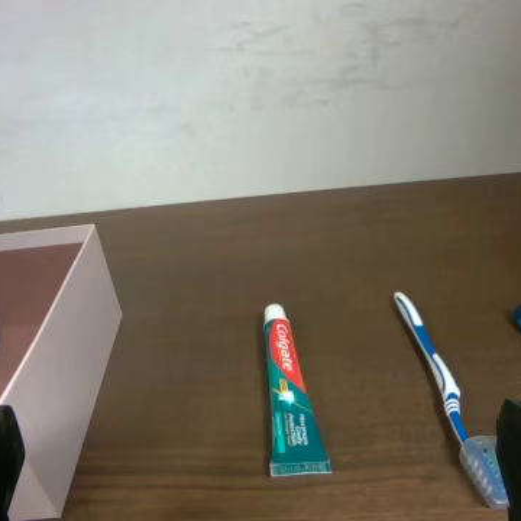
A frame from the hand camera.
1. How far forward along the gripper's pointing direction does the toothpaste tube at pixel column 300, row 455 sit relative to the gripper's fingertips? Roughly is fine.
Still 13 cm.
2. To center the toothpaste tube on the gripper's axis, what sideways and vertical motion is required? Roughly is fine.
3 cm right and 14 cm down.
3. If I'm looking through this camera, how far away is the toothbrush at pixel column 486, row 463? Roughly is fine.
I'd say 9 cm.
